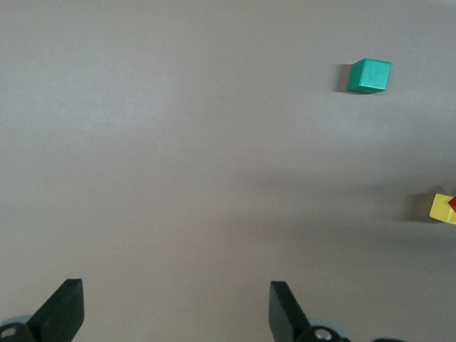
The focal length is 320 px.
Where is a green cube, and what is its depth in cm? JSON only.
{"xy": [369, 73], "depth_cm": 56.5}
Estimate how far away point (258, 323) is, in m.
0.675
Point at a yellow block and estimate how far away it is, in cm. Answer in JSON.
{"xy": [442, 212], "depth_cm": 61.4}
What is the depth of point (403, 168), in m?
0.626
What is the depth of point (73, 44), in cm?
61.0
